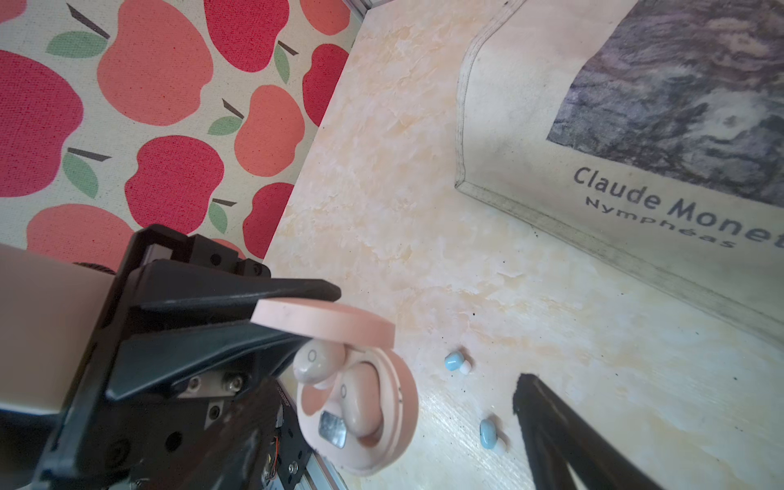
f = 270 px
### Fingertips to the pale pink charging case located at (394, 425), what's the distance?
9 mm

